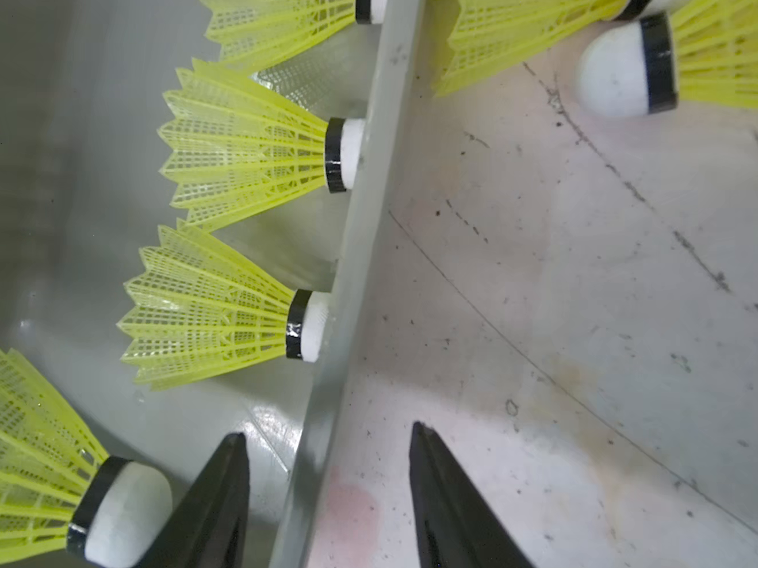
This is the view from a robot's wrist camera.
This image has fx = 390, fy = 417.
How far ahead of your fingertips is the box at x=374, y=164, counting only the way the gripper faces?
3.2 centimeters
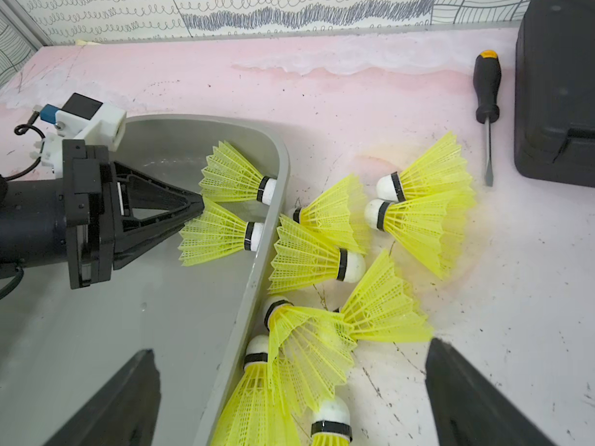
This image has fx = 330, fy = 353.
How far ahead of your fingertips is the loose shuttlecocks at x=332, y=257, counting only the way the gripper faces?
15.0 centimeters
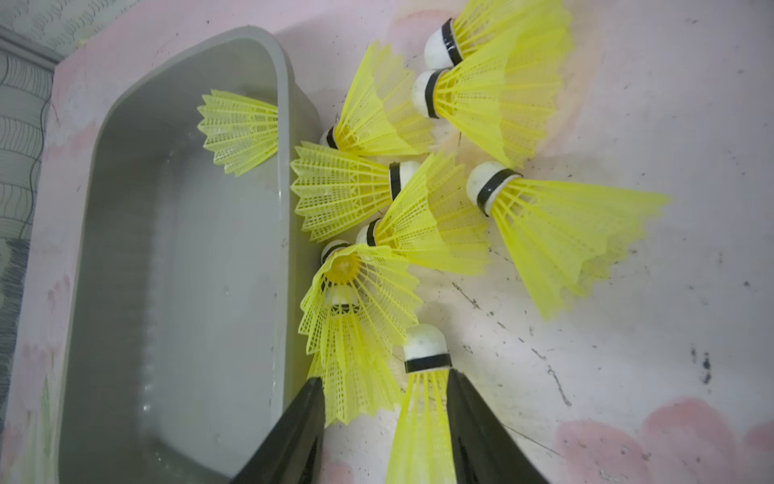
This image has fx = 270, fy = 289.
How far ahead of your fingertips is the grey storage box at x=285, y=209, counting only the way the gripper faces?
7.8 centimeters
